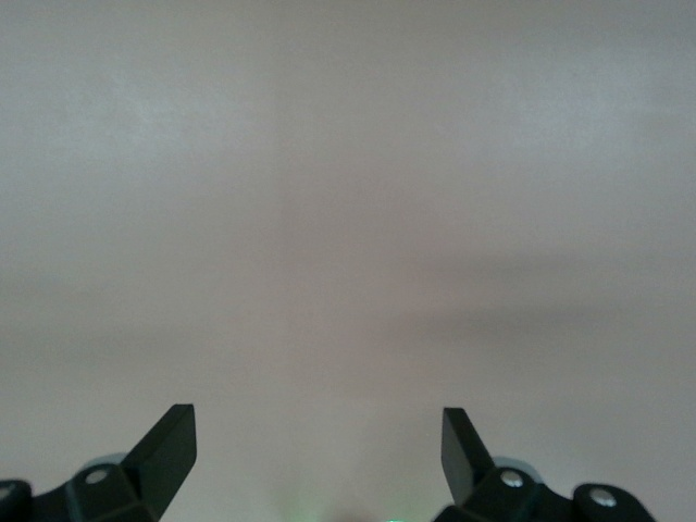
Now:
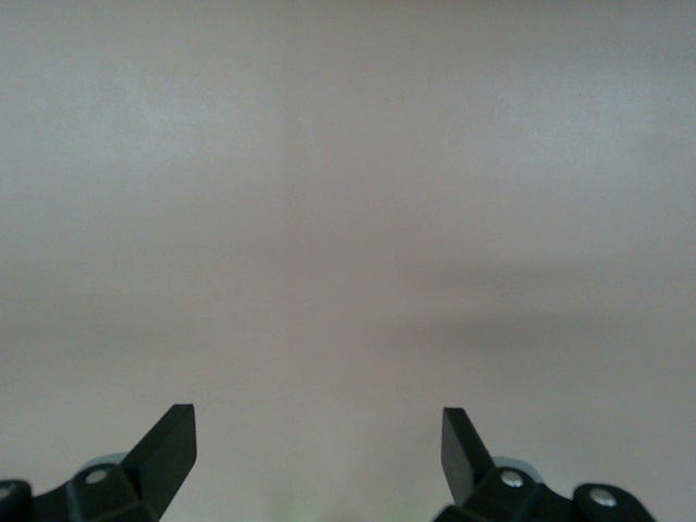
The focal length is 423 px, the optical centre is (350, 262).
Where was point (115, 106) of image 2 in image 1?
[104, 99]
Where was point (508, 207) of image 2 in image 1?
[505, 191]
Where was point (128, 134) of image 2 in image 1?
[118, 128]
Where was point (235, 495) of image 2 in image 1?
[238, 491]
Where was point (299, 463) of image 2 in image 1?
[302, 457]
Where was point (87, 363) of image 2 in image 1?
[84, 362]
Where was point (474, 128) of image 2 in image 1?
[468, 112]
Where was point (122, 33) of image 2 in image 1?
[108, 25]
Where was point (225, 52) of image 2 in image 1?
[214, 42]
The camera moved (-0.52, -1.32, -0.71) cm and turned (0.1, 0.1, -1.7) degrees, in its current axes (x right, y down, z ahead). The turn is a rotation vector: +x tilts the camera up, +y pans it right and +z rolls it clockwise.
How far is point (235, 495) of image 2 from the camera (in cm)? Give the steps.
In image 1: (238, 491)
Lens distortion: small
Corrected for the turn = (238, 491) rotated by (-0.1, -0.1, 1.7) degrees = (230, 489)
Shift in y = 489 - 495 = -6 px, too small to triangulate
Depth ≈ 64.1 cm
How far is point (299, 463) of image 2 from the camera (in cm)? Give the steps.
In image 1: (302, 457)
Lens distortion: small
Corrected for the turn = (302, 457) rotated by (-0.1, -0.1, 1.7) degrees = (295, 456)
Shift in y = 456 - 463 = -7 px, too small to triangulate
Depth ≈ 63.3 cm
